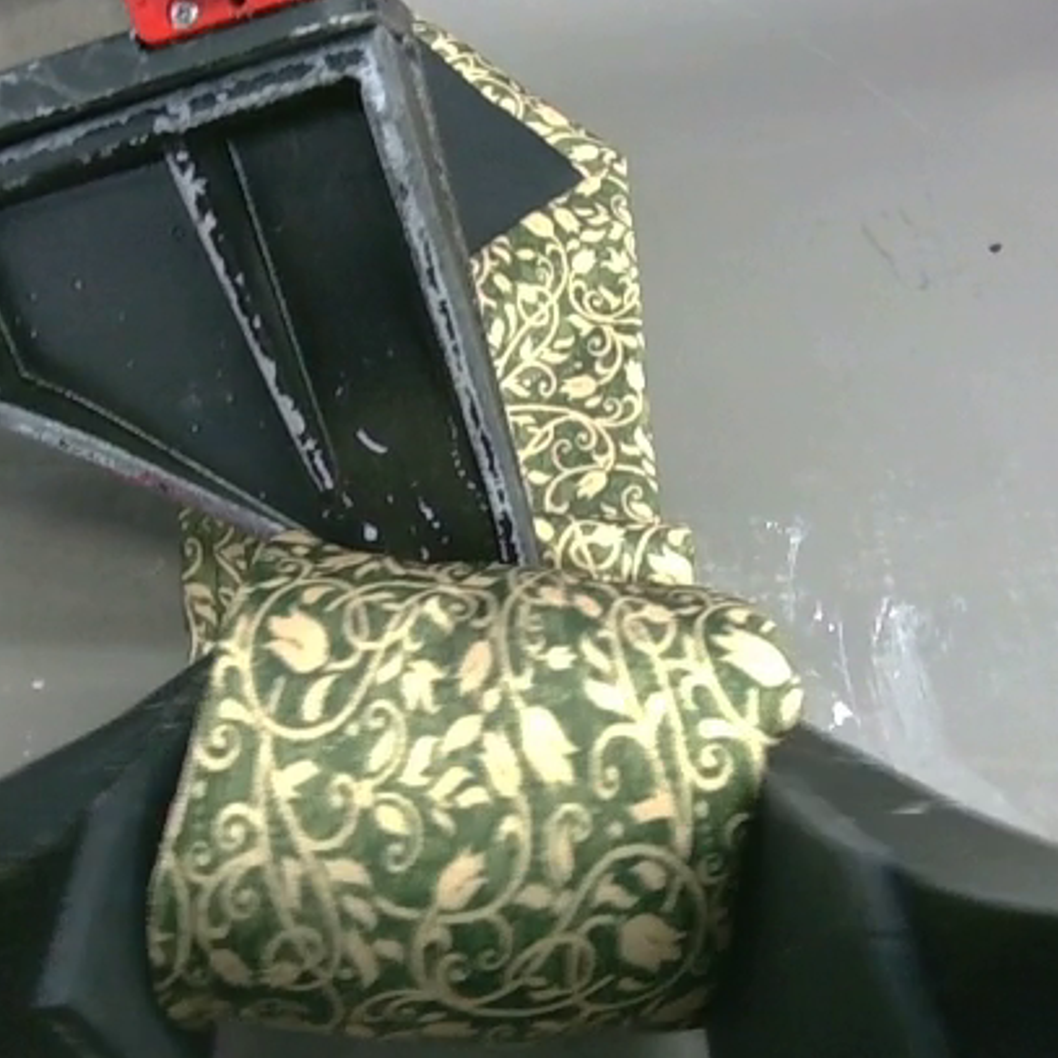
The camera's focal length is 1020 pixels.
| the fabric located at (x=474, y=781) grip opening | 53 millimetres. |
